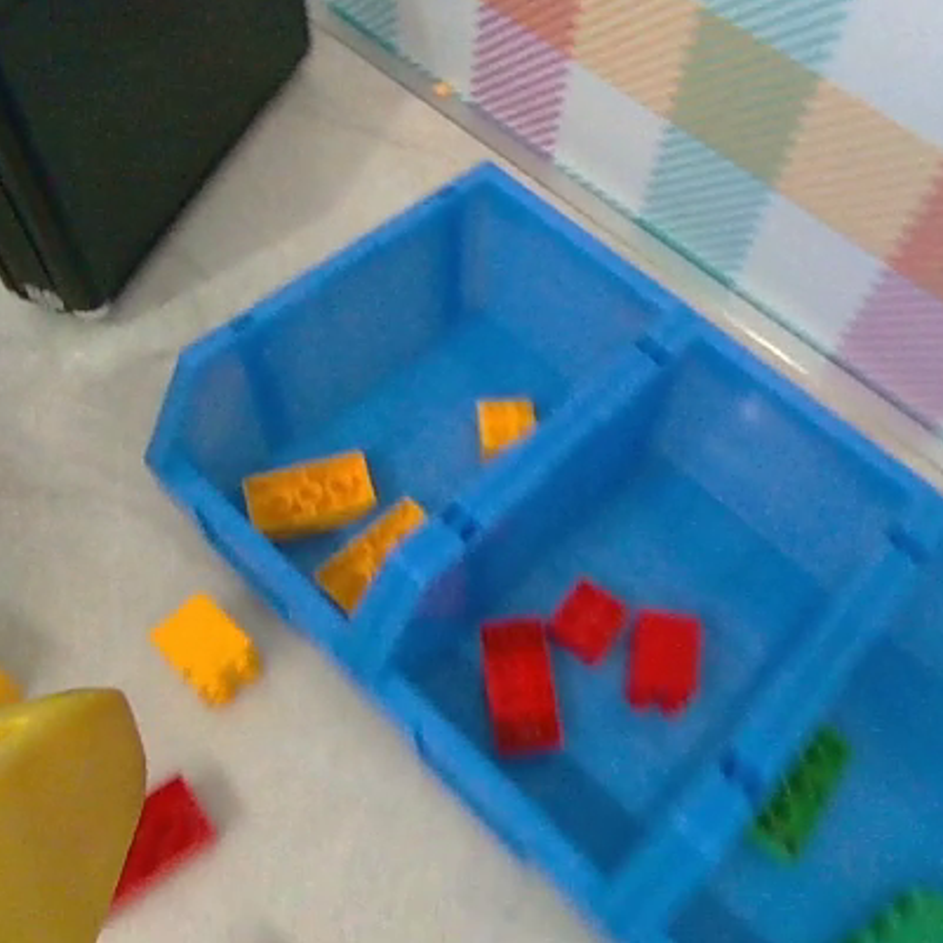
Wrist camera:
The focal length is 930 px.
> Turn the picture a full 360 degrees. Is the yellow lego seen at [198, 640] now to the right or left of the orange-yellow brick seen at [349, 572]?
left
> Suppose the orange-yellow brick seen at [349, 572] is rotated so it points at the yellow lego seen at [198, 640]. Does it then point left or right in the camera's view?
left
